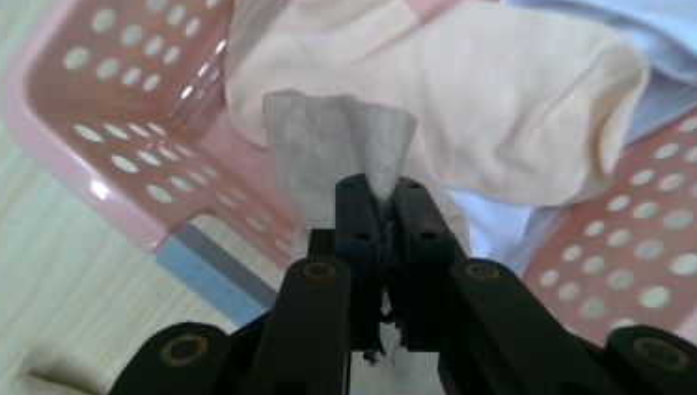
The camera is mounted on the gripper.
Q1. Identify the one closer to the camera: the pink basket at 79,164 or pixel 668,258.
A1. The closer one is the pink basket at 79,164.

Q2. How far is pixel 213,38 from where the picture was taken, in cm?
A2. 18.5 cm from the camera.

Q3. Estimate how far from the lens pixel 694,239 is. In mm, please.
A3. Around 142 mm.

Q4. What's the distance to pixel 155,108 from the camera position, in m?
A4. That's 0.187 m.

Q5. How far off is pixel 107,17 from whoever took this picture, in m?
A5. About 0.126 m.

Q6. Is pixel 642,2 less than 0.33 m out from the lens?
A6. Yes.

